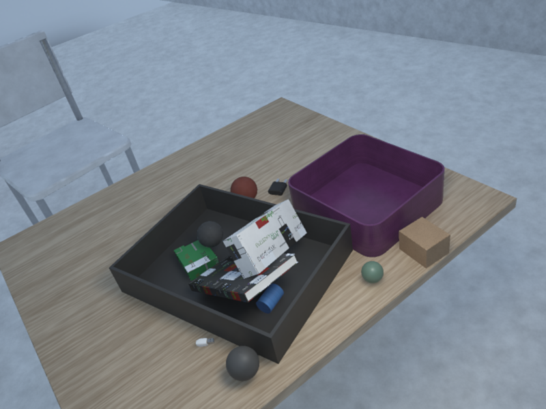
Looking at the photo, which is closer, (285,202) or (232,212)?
(285,202)

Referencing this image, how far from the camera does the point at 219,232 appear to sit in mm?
1040

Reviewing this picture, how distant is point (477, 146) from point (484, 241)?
0.637 m

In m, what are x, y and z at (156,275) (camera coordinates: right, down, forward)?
(-0.253, 0.154, 1.064)

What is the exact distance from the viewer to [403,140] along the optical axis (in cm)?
241.5

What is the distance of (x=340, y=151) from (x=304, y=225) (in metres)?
0.250

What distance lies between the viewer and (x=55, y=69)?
200.2 centimetres

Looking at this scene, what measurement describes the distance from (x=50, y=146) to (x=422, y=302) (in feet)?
5.121

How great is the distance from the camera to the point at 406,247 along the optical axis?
977mm

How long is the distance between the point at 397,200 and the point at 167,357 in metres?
0.602

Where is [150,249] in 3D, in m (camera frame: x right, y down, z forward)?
(-0.271, 0.099, 1.081)

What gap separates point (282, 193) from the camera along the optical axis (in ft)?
3.958

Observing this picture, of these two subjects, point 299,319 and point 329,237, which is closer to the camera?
point 299,319

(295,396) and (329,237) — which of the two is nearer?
(329,237)

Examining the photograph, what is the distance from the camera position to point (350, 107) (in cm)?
276.6

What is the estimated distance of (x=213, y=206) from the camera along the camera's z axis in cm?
119.6

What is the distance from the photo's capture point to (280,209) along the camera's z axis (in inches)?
38.37
